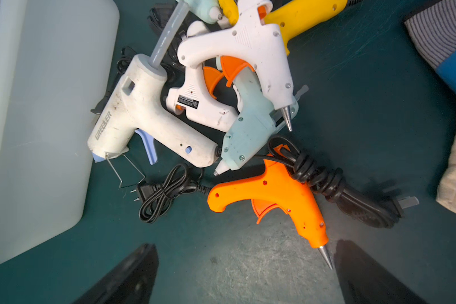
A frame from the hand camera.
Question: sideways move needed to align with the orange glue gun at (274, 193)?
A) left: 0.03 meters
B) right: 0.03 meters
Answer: B)

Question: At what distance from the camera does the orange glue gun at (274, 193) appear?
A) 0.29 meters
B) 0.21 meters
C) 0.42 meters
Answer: B)

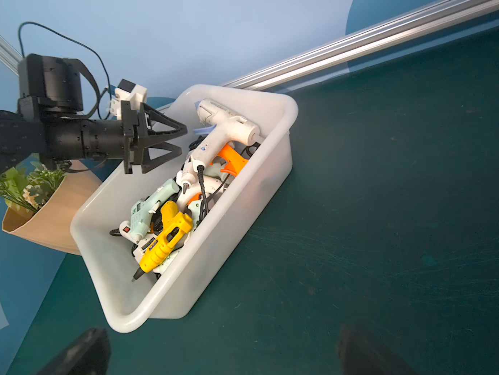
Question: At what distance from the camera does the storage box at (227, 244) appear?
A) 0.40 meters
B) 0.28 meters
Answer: A)

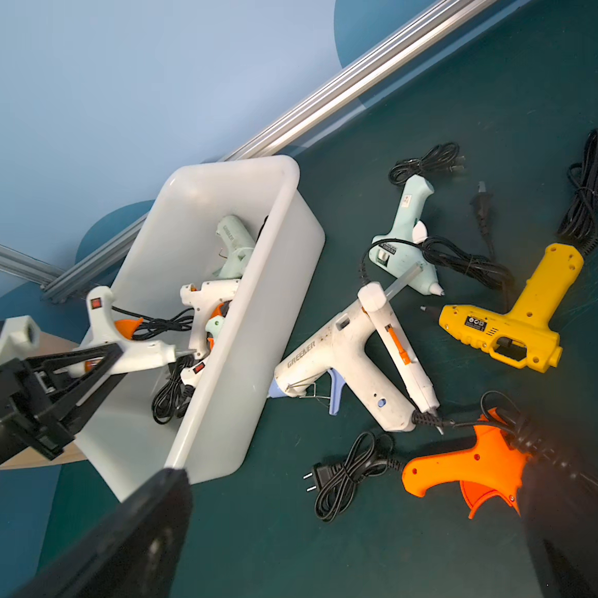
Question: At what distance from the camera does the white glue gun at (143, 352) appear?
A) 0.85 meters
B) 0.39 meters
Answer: B)

